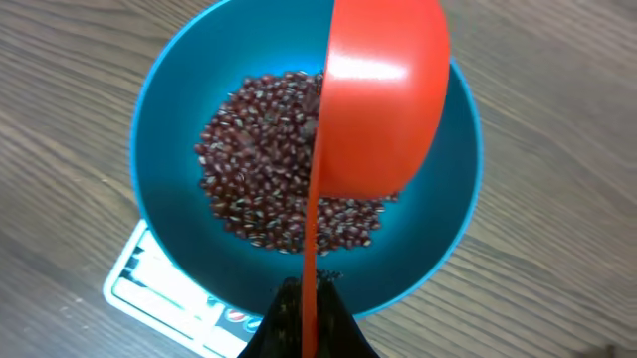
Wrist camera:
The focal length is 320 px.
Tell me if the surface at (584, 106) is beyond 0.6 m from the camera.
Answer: Nope
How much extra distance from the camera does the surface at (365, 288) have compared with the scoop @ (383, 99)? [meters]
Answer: Around 0.074 m
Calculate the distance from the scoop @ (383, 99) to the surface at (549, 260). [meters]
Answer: Around 0.259 m
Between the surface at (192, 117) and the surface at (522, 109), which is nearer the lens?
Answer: The surface at (192, 117)
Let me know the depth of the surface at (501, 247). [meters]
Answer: Around 0.260 m
